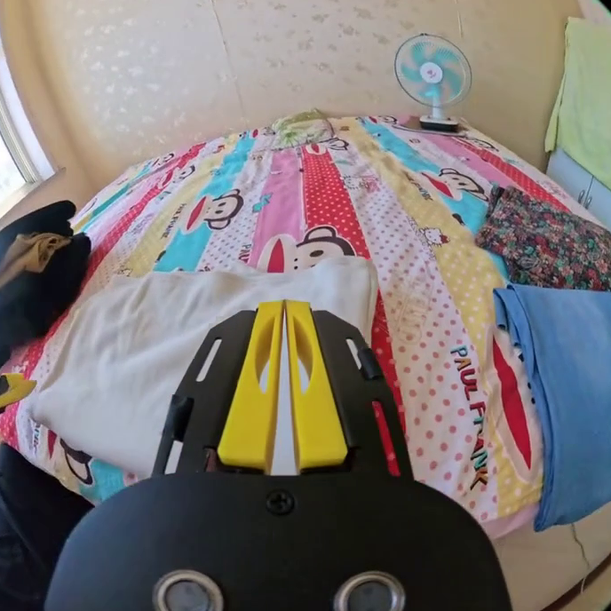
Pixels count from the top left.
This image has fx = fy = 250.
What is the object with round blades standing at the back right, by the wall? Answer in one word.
Fan
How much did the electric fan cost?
The photo doesn't show what the fan cost, so I can't tell.
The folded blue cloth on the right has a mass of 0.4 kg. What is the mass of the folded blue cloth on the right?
0.4 kg
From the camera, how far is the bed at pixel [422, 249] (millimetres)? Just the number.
423
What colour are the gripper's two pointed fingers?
Bright yellow
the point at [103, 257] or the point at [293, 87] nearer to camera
point at [103, 257]
